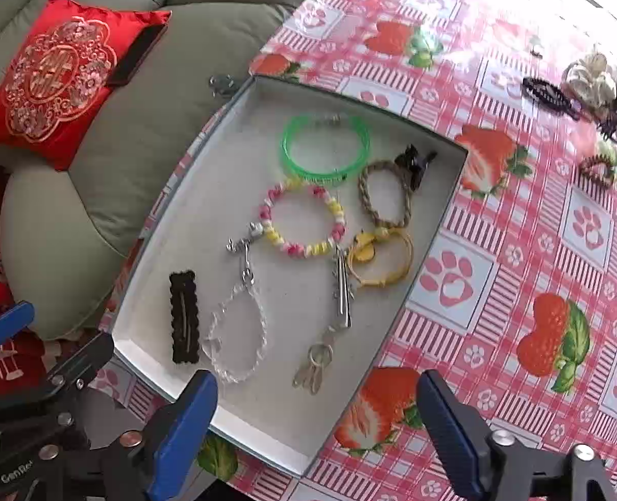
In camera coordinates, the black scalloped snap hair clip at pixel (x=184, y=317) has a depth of 25.6 cm.
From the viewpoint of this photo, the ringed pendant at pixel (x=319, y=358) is 23.6 cm away.
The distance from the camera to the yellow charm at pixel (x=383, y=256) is 24.4 cm.
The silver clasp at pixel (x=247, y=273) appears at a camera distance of 25.8 cm.
